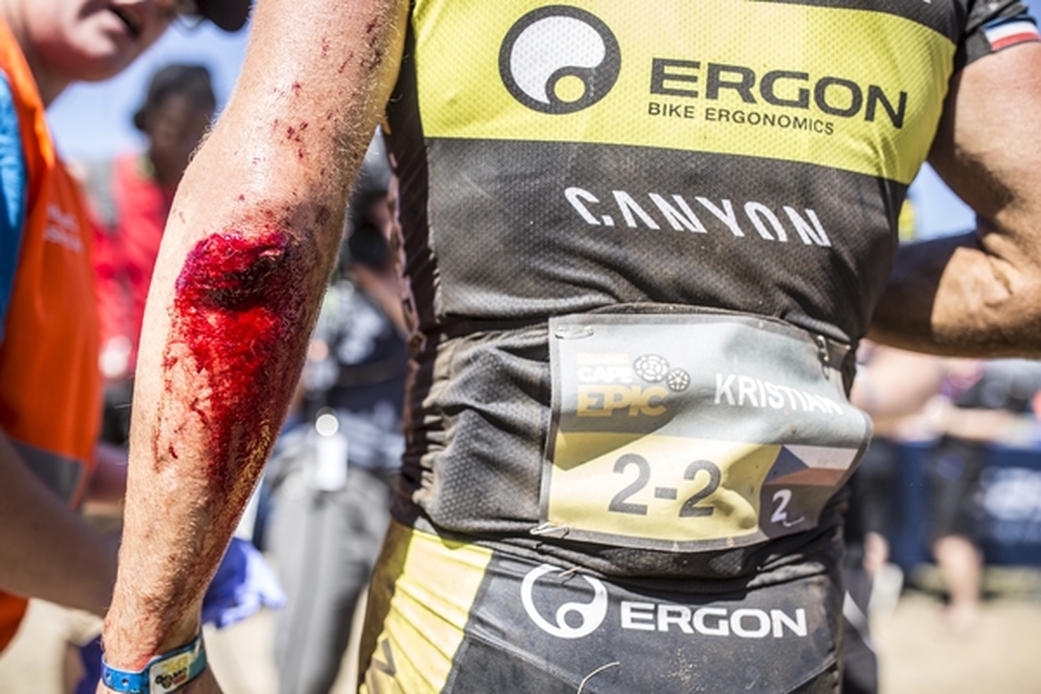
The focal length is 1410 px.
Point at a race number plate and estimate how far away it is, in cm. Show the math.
Pixel: (694, 429)
Endpoints: (549, 439), (868, 422)
Apparent size = √((868 - 549)² + (439 - 422)²) = 319 px
Actual size ≈ 22.0 cm
Distance from the camera = focal length × actual size / apparent size = 1410 × 22.0 / 319 = 97.2 cm
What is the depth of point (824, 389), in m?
1.022
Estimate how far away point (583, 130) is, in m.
0.963
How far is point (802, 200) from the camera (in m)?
0.993
